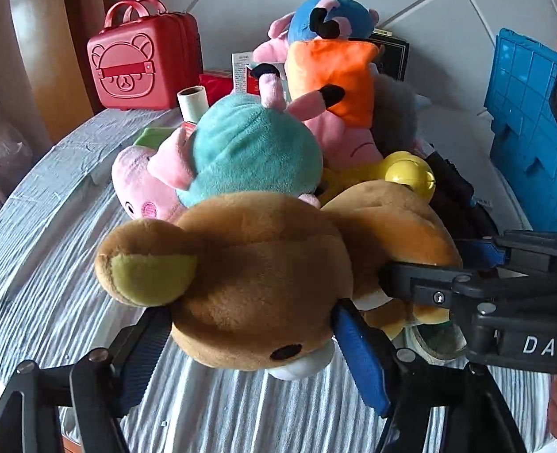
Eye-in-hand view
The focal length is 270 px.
Comparing the spot at pixel 423,48 and the striped tabletop near 43,284, the smaller distance from the camera belongs to the striped tabletop near 43,284.
The camera sees the spot at pixel 223,12 at a depth of 592 millimeters.
From the viewpoint of this photo, the spot at pixel 39,136 is 848 millimeters away.
Of the spot at pixel 187,289 and the spot at pixel 363,173, the one nearer the lens is the spot at pixel 187,289.
